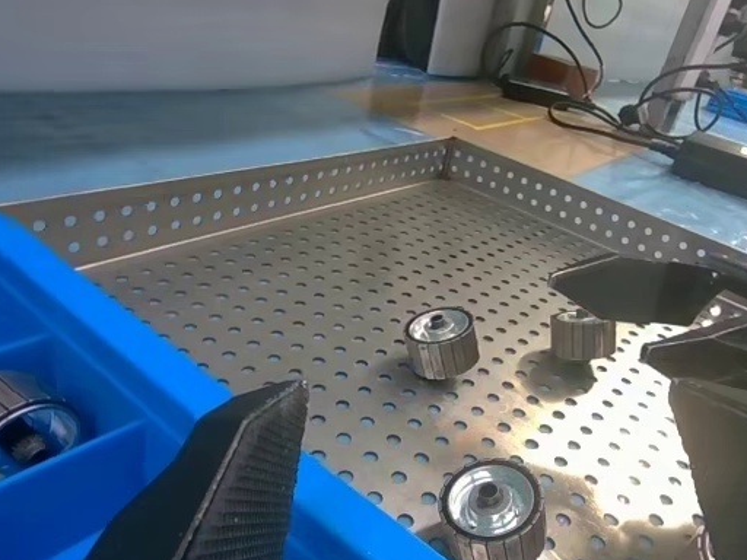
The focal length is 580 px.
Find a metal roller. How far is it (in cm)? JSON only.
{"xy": [493, 499], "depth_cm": 19.8}
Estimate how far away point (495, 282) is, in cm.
39.4
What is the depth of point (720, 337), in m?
0.172
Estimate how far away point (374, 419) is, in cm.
25.2
